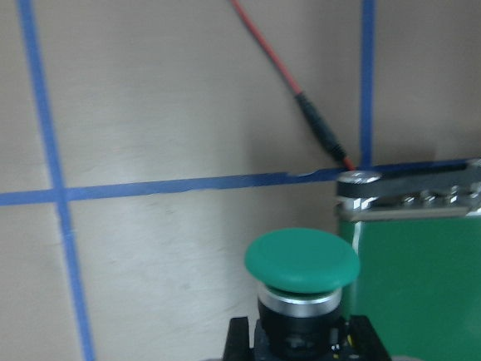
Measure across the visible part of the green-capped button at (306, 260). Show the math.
Real size: about 3.8 cm
Endpoints: (246, 255), (358, 265)
Size in pixels = sqrt((358 - 246)^2 + (265 - 255)^2) = 112 px
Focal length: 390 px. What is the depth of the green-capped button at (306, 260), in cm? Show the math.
Distance = focal length * real size / size in pixels = 390 * 3.8 / 112 = 13.2 cm
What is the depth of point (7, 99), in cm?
27.6
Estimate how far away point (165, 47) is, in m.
0.28
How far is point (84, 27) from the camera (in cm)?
26.8
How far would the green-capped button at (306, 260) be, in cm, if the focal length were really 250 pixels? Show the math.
Distance = focal length * real size / size in pixels = 250 * 3.8 / 112 = 8.5 cm
